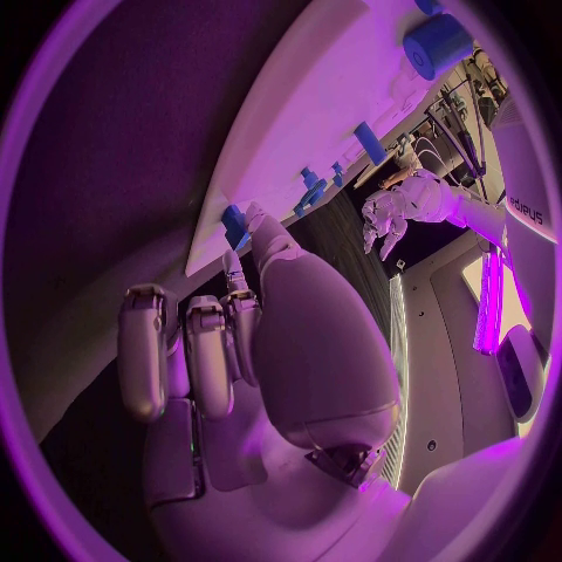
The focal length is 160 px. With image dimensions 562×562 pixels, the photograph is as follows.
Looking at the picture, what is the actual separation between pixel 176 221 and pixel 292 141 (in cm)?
8.6

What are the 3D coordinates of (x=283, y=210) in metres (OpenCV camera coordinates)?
(0.012, -0.096, 0.256)

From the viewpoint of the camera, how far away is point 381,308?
1699 mm

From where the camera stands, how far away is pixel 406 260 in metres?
2.415

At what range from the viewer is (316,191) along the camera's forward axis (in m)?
0.260

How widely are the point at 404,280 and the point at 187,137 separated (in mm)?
3285

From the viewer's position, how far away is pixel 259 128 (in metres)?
0.061

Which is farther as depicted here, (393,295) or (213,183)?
(393,295)

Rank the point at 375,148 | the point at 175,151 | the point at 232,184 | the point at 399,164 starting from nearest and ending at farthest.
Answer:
the point at 175,151
the point at 232,184
the point at 375,148
the point at 399,164

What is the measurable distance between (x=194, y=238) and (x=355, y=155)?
28.5 cm

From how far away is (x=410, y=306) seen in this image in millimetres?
1824

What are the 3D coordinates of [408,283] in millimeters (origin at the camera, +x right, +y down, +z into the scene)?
(2303, 41, 2201)

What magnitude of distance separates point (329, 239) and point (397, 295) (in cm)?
186.3

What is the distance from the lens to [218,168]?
0.266ft

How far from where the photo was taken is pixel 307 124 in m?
0.072

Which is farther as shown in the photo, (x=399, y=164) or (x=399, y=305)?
(x=399, y=305)

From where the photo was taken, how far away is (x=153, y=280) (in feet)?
0.393

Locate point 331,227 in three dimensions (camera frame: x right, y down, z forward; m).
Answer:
(0.532, -0.413, 1.435)

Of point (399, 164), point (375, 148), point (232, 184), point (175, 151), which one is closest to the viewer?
point (175, 151)

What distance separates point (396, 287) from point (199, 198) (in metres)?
3.127

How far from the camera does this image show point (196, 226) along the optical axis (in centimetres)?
11.7

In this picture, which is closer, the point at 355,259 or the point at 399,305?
the point at 355,259

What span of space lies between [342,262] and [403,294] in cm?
175.5
